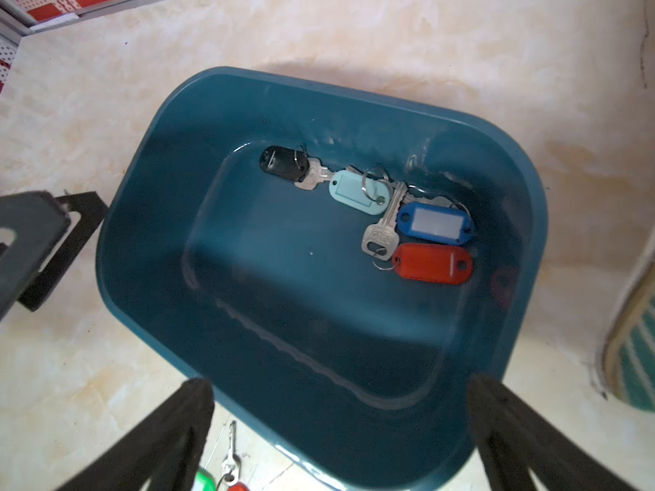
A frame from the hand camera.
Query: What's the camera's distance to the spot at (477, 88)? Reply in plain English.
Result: Looks like 7.6 inches.
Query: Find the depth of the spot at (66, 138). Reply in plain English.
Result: Roughly 13.8 inches.
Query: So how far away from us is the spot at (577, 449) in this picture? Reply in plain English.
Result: Its depth is about 2.5 inches.
